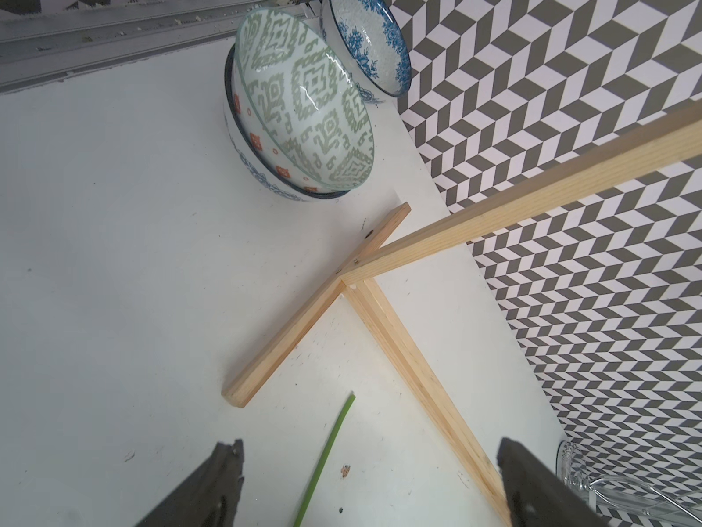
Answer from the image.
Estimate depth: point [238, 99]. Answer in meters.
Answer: Approx. 0.205m
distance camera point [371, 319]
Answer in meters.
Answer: Approx. 0.288m
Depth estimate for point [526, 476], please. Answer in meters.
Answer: Approx. 0.072m
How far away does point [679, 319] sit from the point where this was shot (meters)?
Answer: Approx. 0.411m
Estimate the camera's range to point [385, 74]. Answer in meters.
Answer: Approx. 0.384m
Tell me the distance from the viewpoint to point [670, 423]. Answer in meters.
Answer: Approx. 0.507m
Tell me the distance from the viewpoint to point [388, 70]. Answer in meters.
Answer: Approx. 0.384m
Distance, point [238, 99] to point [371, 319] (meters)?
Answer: Approx. 0.201m
